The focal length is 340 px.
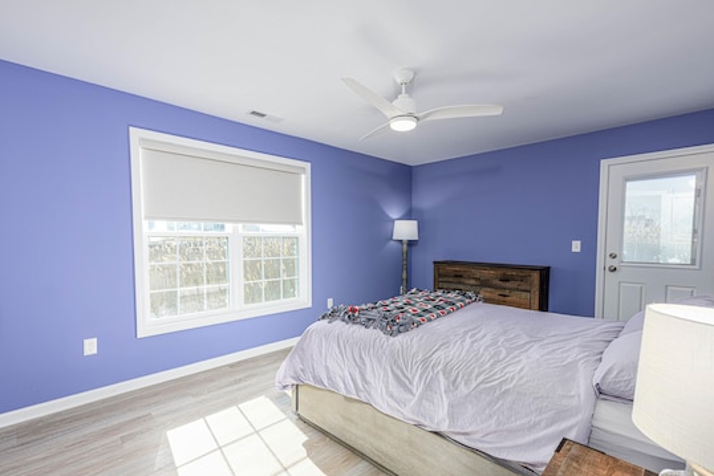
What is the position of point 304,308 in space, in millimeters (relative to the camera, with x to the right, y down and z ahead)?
(-625, 848, 4035)

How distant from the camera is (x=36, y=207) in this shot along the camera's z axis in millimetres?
2419

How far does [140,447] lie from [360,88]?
256cm

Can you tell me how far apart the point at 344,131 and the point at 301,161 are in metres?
0.61

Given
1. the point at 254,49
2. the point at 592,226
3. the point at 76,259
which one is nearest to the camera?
the point at 254,49

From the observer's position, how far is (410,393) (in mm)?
1723

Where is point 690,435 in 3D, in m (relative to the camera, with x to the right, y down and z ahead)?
(0.61, 0.36, 0.61)

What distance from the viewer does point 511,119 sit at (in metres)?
3.37

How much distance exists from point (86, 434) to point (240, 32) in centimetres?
272

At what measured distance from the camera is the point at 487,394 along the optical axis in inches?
58.4

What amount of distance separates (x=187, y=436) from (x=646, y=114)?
462 centimetres

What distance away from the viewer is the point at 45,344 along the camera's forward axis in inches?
95.6

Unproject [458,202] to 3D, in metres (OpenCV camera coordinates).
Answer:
(1.44, -0.50, 4.88)

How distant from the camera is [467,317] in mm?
2472

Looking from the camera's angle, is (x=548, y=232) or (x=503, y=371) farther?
(x=548, y=232)

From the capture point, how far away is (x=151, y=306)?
2971mm

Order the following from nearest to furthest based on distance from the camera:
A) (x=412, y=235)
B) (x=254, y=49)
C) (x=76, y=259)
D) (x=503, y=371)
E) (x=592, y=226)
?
(x=503, y=371)
(x=254, y=49)
(x=76, y=259)
(x=592, y=226)
(x=412, y=235)

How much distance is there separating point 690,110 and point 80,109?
16.8ft

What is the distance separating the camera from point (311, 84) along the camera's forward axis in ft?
8.62

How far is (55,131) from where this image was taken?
2502 mm

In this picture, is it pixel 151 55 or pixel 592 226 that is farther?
pixel 592 226

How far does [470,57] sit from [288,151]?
2232 mm

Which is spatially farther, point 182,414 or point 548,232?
point 548,232
